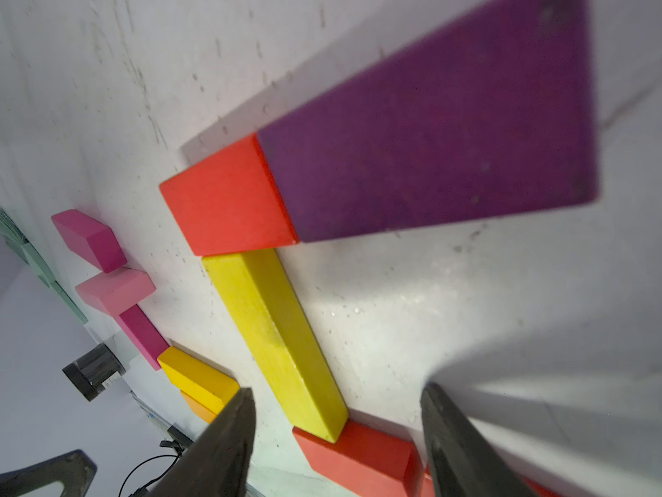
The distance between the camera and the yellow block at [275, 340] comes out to 11 cm.
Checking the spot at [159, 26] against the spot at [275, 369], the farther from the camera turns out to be the spot at [275, 369].
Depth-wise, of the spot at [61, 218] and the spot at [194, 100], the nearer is the spot at [194, 100].
